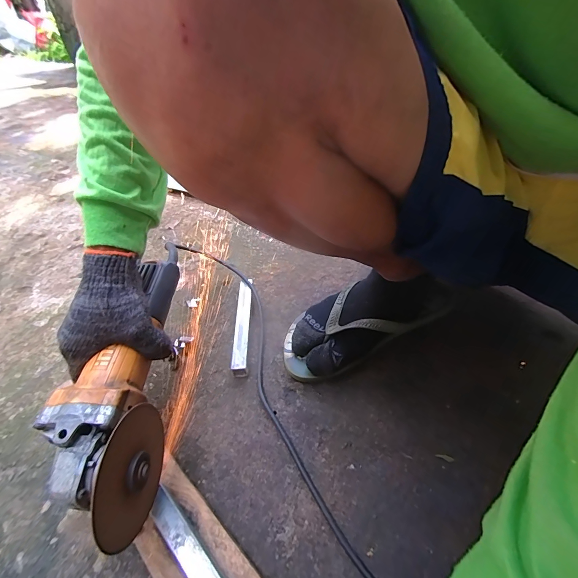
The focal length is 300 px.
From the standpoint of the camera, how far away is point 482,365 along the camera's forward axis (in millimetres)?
383

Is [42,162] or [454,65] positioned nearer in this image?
[454,65]

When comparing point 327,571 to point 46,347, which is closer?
point 327,571

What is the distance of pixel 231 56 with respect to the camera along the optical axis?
105 mm

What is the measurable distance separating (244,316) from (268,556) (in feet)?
0.886

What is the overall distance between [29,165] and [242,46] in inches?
48.54

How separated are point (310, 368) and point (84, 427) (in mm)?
233

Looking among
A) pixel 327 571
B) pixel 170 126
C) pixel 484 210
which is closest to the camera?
pixel 170 126

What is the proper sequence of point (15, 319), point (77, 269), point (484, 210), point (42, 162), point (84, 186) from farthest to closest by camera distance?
1. point (42, 162)
2. point (77, 269)
3. point (15, 319)
4. point (484, 210)
5. point (84, 186)

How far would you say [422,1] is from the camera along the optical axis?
0.488ft

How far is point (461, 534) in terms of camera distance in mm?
273

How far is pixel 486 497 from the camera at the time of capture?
291mm

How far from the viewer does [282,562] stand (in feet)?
0.888

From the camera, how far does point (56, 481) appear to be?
0.742 ft

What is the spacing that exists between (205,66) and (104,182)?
242 millimetres

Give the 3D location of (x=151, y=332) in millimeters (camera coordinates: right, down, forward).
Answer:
(-137, 43, 304)

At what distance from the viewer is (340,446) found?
1.097 feet

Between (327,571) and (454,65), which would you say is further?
(327,571)

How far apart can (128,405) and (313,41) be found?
0.294m

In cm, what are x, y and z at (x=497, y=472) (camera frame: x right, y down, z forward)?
(20.8, 18.3, 30.4)

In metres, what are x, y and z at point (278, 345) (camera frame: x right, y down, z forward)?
(-0.014, 0.081, 0.435)

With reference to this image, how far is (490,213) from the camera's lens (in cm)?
42.7

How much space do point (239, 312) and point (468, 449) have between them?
12.75 inches
